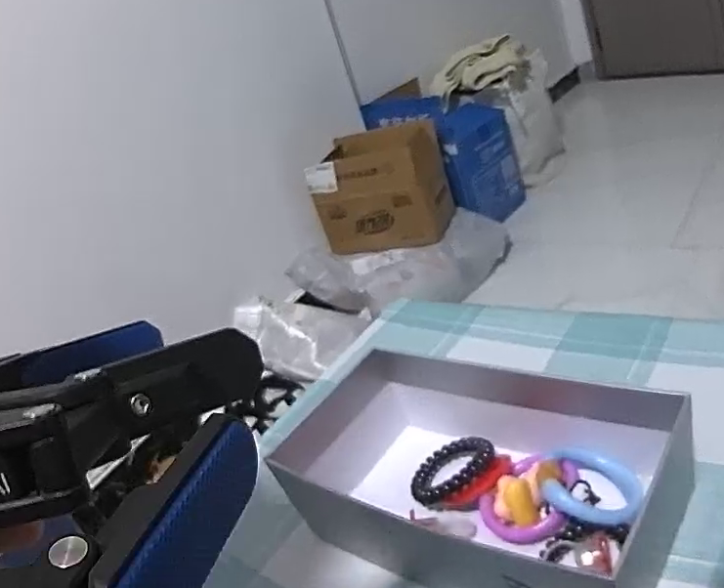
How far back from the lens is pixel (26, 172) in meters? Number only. 0.93
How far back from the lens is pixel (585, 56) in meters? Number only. 2.38
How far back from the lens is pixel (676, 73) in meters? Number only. 2.18
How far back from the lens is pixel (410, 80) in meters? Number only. 1.63
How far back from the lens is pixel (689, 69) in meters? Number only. 2.12
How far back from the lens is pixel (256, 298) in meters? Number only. 1.24
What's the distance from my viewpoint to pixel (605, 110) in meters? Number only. 2.03
